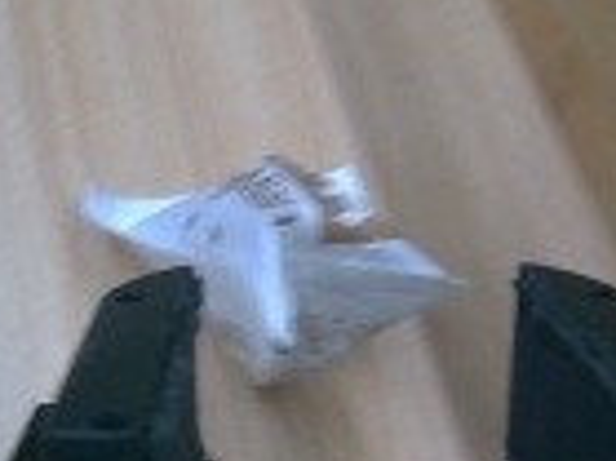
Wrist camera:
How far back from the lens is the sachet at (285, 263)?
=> ~12.5 cm.
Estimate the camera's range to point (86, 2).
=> ~19.6 cm.
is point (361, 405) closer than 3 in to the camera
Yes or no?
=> No.
